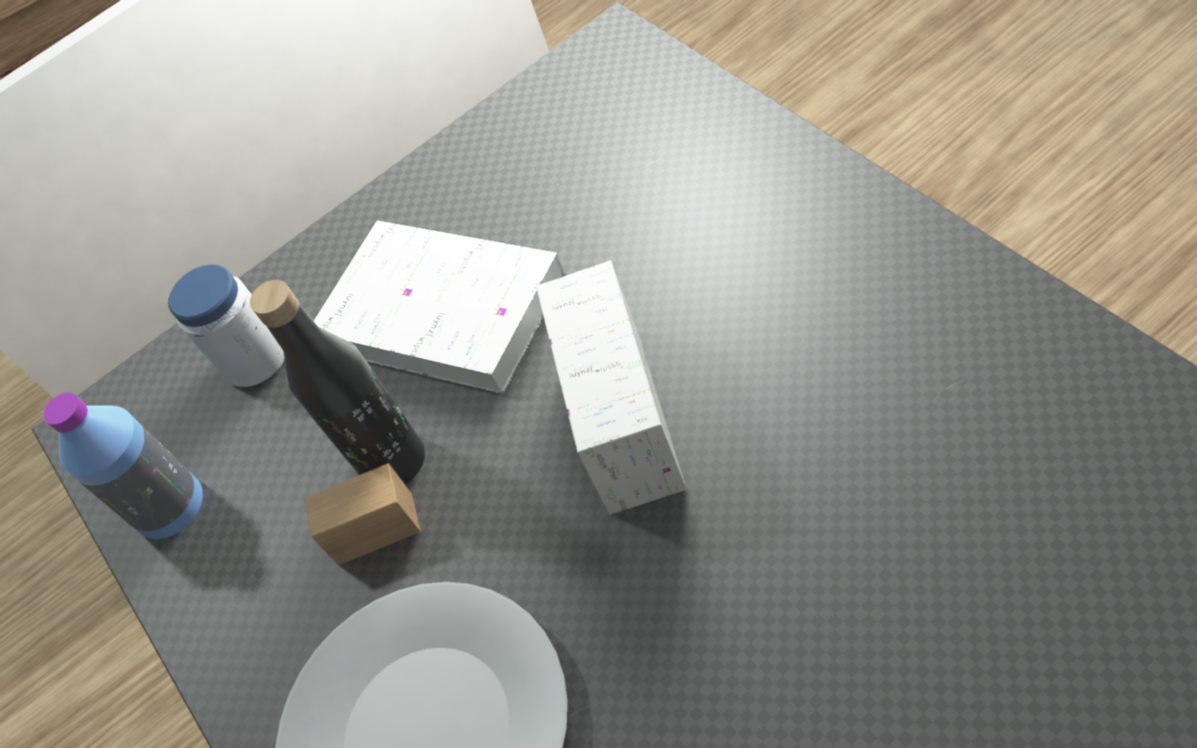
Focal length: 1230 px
What's the distance to the book near (x=440, y=304) from the camera position (cm)? Roughly is fine. Format: JSON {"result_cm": 110}
Point (x=442, y=631) or point (x=433, y=82): which one is nearer the camera? Format: JSON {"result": "point (x=442, y=631)"}
What depth would a depth sensor at the camera report for the bottle near (x=338, y=388) (cm)? Roughly is fine. Format: JSON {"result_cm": 93}
Less than 50 centimeters from the camera: is that where the block near (x=362, y=514) is? Format: JSON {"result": false}
Tell me: point (x=565, y=396) or point (x=40, y=21), which is nearer the camera? Format: JSON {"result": "point (x=565, y=396)"}
Please tell me the depth of point (x=23, y=701) as seen from the camera. (Unit: cm) Roughly is fine. Format: JSON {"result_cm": 181}
How far is point (x=796, y=5) from where the picture was taken (cm)? Roughly is fine. Format: JSON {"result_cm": 226}
